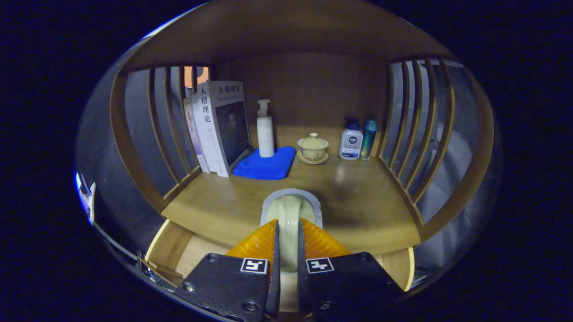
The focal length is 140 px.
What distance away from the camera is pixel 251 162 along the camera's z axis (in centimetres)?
37.3

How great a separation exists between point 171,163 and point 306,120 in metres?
0.399

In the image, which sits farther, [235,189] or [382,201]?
[235,189]

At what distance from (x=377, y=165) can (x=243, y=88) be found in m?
0.501

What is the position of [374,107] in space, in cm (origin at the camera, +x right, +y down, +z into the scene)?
(25.2, -19.6, 35.0)

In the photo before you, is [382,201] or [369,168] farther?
[369,168]

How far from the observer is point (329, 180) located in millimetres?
332

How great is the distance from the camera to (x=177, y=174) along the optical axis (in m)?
0.273

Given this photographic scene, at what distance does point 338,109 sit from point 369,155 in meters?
0.198

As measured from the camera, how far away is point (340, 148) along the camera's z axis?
41.7 cm

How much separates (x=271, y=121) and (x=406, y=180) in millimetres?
405

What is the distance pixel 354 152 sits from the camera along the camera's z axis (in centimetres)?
40.0

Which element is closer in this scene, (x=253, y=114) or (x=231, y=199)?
(x=231, y=199)

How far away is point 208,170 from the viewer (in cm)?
35.8

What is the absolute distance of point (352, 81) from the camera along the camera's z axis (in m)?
0.321

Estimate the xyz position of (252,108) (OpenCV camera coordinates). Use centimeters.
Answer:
(-12.2, -20.3, 41.7)

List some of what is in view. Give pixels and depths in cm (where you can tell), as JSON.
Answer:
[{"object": "countertop", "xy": [358, 210], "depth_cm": 24.2}, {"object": "drawer", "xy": [179, 250]}, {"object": "blue cloth", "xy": [264, 166], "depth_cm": 36.4}, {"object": "pale ceramic cup", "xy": [289, 218], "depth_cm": 13.5}, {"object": "lidded teacup", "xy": [312, 148], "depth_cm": 36.2}, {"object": "pump bottle", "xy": [265, 129], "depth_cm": 40.1}]

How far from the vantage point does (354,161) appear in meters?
0.411
